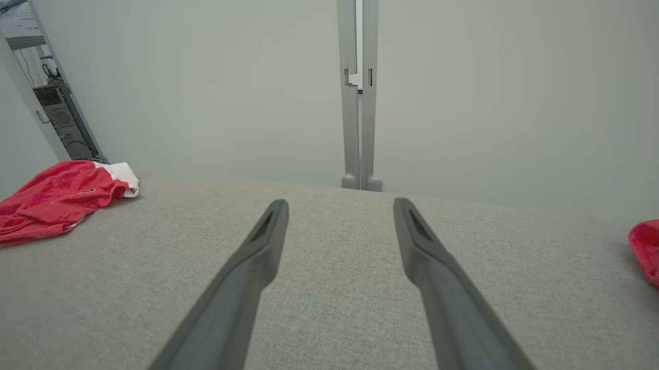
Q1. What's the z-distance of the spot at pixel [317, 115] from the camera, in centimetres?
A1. Roughly 66.1 cm.

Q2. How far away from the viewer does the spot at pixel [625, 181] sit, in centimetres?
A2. Roughly 51.2 cm.

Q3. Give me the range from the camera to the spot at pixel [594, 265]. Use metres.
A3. Roughly 0.244 m.

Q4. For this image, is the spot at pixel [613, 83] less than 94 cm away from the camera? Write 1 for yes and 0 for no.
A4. 1

